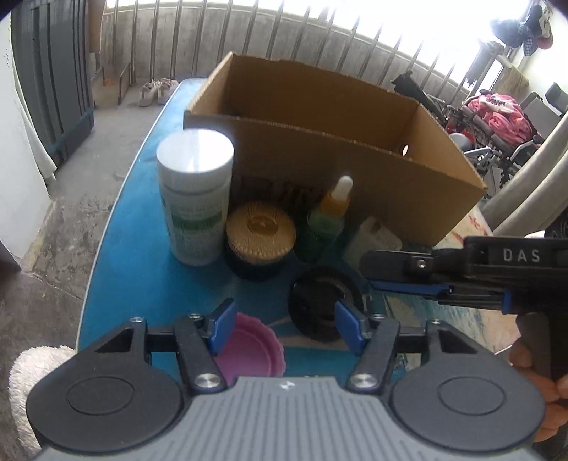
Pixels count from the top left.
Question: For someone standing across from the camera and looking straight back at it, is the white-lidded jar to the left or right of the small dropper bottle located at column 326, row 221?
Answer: Right.

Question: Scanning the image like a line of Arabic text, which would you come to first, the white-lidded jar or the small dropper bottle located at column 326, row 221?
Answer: The small dropper bottle.

